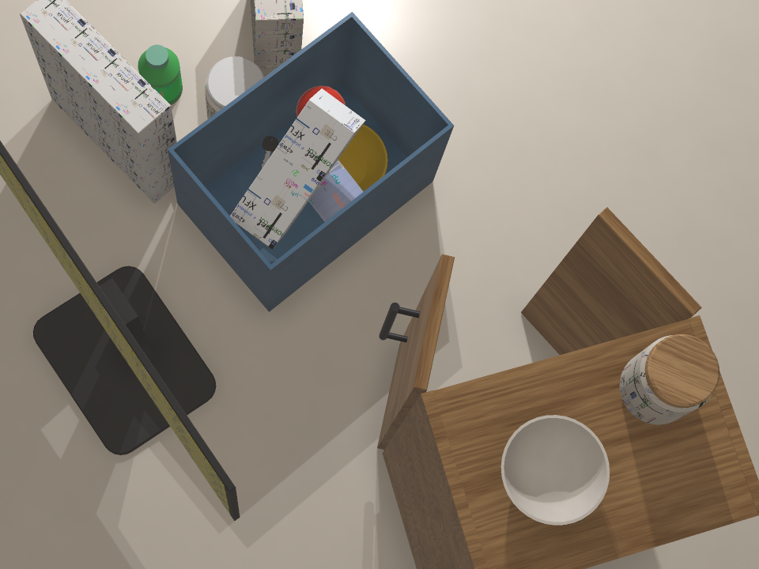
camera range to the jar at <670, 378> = 134cm
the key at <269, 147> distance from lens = 185cm
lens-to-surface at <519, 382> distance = 143cm
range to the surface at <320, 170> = 174cm
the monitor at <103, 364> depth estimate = 185cm
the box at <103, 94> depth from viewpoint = 166cm
